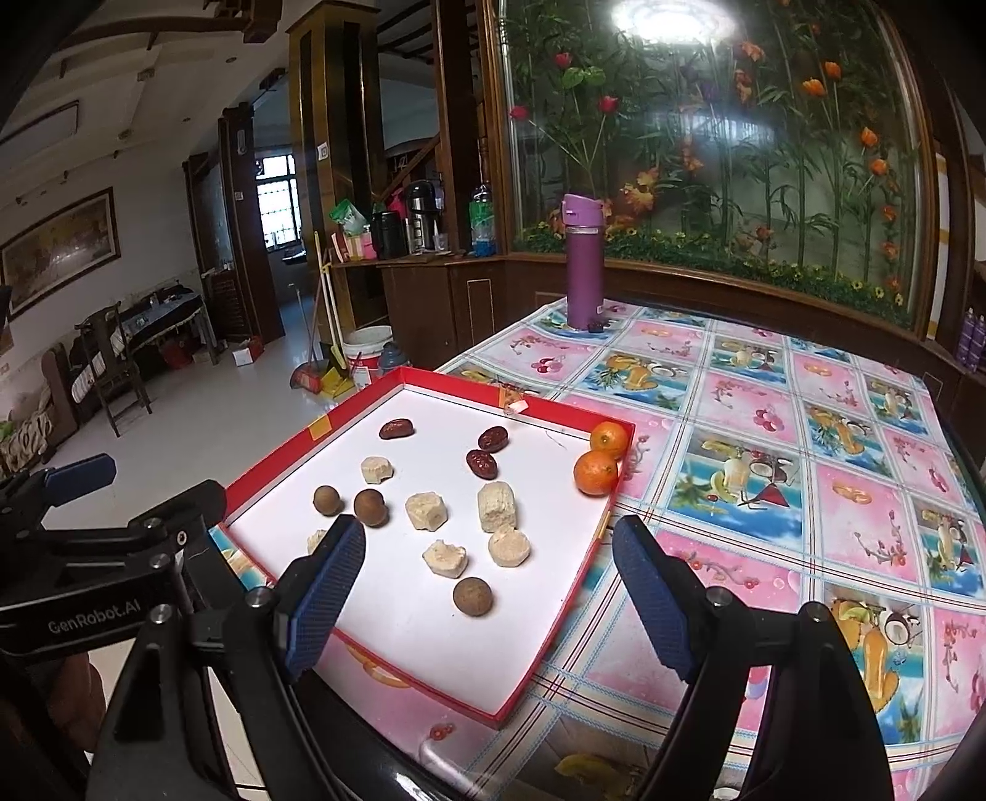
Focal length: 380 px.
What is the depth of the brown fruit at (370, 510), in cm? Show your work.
True size ≈ 2.7 cm
Edges: (363, 490), (377, 527)
Size in the image = sqrt((377 - 363)^2 + (527 - 490)^2) = 40 px
Depth = focal length * true size / size in the image = 380 * 2.7 / 40 = 25.6 cm
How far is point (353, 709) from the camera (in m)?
0.147
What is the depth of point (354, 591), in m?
0.207
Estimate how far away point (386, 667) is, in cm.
15.7
